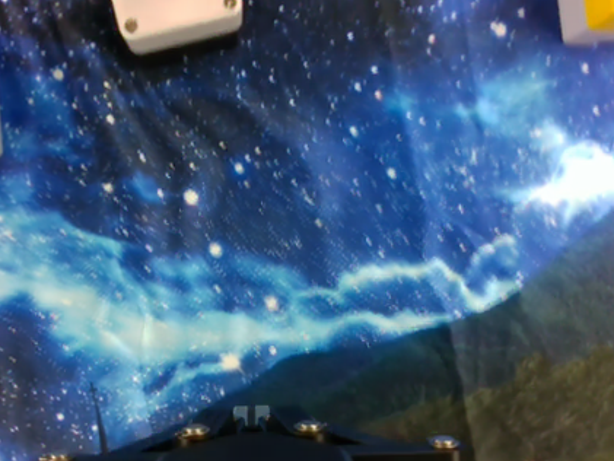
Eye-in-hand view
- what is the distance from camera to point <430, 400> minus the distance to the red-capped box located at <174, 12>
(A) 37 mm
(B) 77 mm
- B
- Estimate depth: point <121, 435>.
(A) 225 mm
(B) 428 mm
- B
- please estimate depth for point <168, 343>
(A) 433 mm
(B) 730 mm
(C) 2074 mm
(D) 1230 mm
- A
